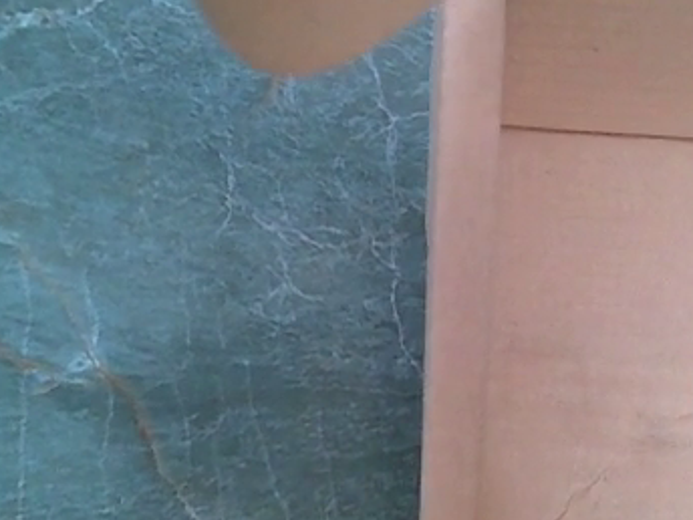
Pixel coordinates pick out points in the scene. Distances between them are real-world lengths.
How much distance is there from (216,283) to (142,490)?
1.30 inches

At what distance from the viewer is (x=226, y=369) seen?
12.5 cm

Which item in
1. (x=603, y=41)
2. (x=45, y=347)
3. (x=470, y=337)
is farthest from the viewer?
(x=45, y=347)

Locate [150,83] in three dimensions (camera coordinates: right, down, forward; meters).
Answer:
(-0.030, -0.027, 0.130)

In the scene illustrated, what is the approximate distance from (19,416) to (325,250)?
5.1cm

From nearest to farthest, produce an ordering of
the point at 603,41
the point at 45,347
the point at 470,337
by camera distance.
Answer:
the point at 470,337 → the point at 603,41 → the point at 45,347

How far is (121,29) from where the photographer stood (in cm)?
13.1

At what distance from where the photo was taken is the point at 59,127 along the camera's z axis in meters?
0.127

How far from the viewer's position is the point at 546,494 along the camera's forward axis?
117 mm

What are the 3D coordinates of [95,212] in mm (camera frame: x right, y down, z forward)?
(-38, -7, 126)

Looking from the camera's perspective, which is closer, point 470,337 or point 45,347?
point 470,337

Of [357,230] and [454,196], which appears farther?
[357,230]

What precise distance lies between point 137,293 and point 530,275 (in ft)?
0.197

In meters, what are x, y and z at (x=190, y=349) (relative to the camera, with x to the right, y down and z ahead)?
(-0.024, 0.014, 0.124)

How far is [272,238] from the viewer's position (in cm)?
12.9

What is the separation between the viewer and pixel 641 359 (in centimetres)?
11.9

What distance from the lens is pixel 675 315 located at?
119 mm

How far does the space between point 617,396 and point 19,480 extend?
90mm

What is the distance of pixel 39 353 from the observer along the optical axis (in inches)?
4.76

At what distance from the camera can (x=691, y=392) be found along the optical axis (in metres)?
0.118

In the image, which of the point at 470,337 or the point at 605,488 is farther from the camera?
the point at 605,488

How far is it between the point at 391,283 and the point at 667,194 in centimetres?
4.6
